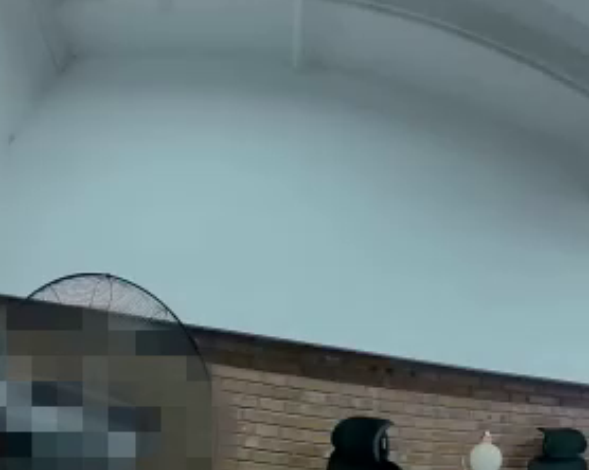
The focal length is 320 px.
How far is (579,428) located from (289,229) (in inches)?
74.24

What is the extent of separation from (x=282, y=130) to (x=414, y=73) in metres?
0.87

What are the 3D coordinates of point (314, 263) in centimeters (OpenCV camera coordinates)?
(8.3, 11.8, 138.0)

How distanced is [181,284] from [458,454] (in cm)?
144.1

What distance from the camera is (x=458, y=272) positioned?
1.36 metres

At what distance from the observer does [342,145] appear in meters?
1.68

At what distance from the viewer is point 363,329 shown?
1242 millimetres

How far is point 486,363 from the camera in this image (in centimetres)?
115.3

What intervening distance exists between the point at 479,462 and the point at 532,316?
0.82 meters

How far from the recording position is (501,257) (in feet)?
4.60

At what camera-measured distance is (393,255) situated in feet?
4.58

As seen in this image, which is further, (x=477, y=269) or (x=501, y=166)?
(x=501, y=166)

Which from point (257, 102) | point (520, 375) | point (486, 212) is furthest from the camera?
point (257, 102)

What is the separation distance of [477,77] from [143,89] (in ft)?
6.25

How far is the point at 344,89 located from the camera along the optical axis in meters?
1.87

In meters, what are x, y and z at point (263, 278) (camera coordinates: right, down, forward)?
(-0.129, 0.174, 1.356)

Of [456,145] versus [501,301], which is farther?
[456,145]

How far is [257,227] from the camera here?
146.3 cm

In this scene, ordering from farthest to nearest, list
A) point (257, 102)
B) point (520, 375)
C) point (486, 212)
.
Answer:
point (257, 102) > point (486, 212) > point (520, 375)

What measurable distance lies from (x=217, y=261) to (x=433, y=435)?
1217mm

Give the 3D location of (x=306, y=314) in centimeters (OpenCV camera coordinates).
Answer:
(4.0, 31.4, 127.9)

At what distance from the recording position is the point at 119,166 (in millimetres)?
1653
